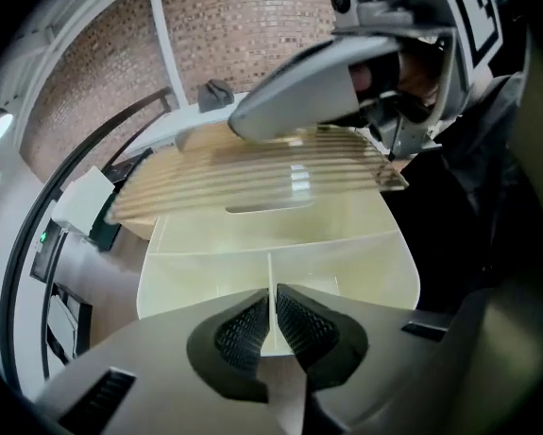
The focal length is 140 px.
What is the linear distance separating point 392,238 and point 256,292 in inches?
4.55

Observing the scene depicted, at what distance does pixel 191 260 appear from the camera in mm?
103

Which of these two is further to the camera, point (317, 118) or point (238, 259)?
point (238, 259)

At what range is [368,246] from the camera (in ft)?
0.33

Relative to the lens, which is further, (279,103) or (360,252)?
(360,252)

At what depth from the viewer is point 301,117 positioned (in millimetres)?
64

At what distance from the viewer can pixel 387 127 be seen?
75mm

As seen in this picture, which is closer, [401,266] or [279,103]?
[279,103]

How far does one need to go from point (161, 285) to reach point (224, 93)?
93.0cm

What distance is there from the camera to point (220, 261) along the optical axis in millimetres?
104

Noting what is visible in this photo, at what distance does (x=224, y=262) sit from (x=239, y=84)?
6.122 ft

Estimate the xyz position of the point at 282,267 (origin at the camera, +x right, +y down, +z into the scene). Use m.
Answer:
(0.009, 0.040, 0.112)

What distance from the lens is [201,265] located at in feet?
0.35

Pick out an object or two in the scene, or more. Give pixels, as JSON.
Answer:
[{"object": "slatted bamboo lid", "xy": [257, 176]}]

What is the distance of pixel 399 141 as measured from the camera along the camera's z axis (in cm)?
7.8

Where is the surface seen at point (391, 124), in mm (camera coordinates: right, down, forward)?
(86, -67, 72)

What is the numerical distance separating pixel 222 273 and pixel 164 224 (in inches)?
3.25

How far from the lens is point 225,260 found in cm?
10.3
